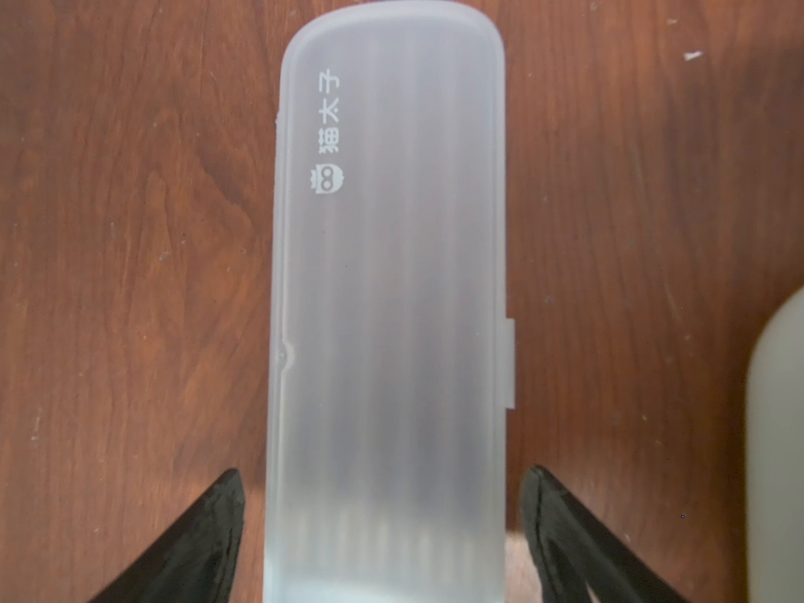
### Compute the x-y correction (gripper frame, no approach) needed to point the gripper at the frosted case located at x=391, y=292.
1 millimeter to the right; 38 millimeters up

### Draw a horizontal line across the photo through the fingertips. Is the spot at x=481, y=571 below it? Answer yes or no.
yes

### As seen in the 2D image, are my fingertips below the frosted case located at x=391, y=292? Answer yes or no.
yes

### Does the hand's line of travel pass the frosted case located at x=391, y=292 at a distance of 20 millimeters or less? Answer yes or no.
no

